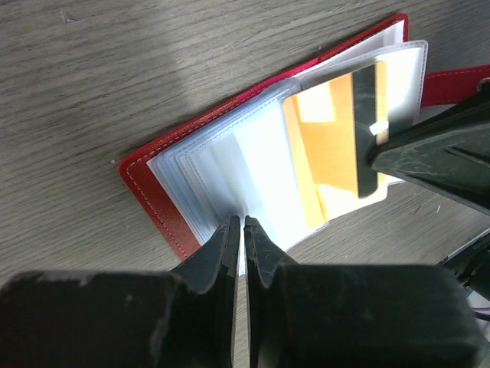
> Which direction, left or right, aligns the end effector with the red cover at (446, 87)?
right
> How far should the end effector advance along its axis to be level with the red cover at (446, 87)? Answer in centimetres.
6.6 cm
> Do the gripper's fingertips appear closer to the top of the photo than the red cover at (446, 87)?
no
